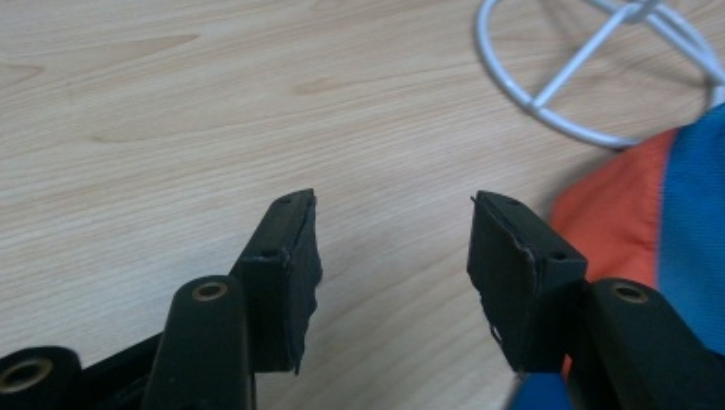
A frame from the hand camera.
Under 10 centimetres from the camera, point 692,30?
No.
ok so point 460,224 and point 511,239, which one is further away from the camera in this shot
Point 460,224.
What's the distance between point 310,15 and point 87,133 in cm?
My estimate is 12.7 centimetres.
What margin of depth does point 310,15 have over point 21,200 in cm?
by 6.9 centimetres
